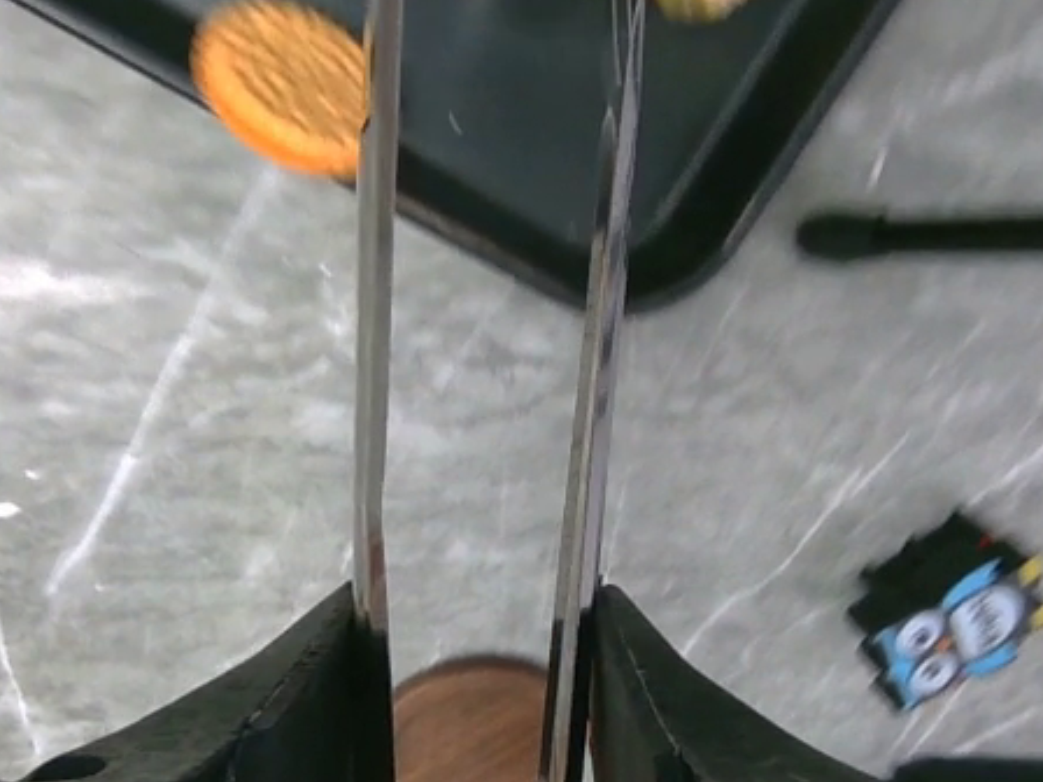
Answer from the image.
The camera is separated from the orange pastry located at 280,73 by 20.6 centimeters.
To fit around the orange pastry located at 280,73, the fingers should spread 4.0 centimeters.
